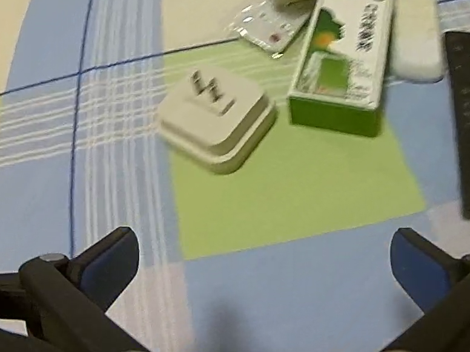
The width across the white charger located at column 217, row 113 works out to 6.6 centimetres.
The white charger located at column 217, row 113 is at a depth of 27.3 centimetres.
